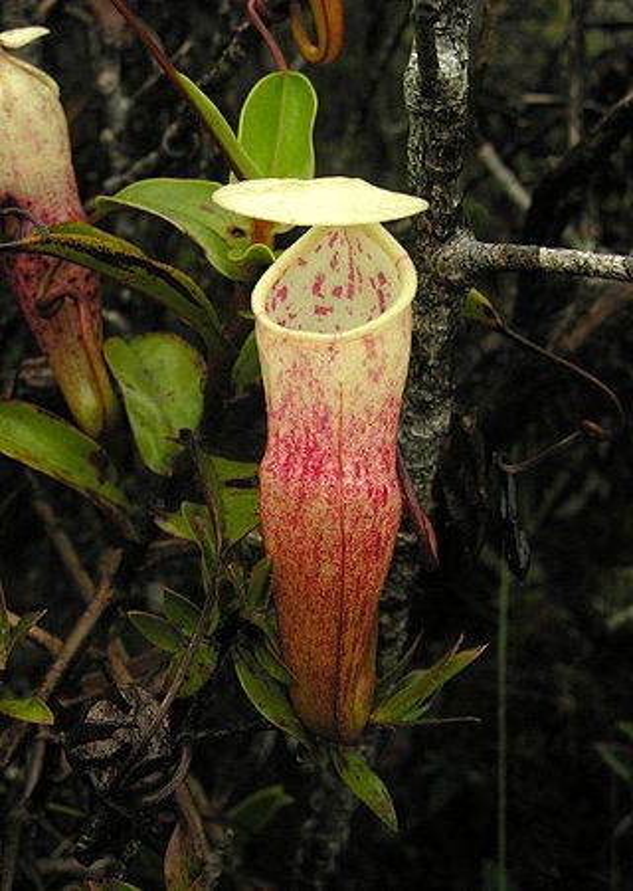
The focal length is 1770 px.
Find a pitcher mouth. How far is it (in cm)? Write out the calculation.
Position in the image: (335, 284)
Edges: (254, 309), (410, 262)
Apparent span = sqrt((410 - 254)^2 + (309 - 262)^2) = 163 px
True span: about 4.8 cm
Distance from the camera = focal length * true span / apparent span = 1770 * 4.8 / 163 = 52.1 cm
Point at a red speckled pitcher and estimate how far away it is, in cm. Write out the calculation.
Position in the image: (333, 458)
Edges: (325, 735), (337, 228)
Apparent span = sqrt((337 - 325)^2 + (735 - 228)^2) = 507 px
True span: about 14.0 cm
Distance from the camera = focal length * true span / apparent span = 1770 * 14.0 / 507 = 48.9 cm
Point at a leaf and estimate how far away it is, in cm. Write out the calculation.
Position in the image: (194, 222)
Edges: (127, 187), (270, 262)
Apparent span = sqrt((270 - 127)^2 + (262 - 187)^2) = 161 px
True span: about 4.8 cm
Distance from the camera = focal length * true span / apparent span = 1770 * 4.8 / 161 = 52.8 cm
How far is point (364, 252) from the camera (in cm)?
51.3
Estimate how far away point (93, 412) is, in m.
0.579
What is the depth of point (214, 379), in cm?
55.1
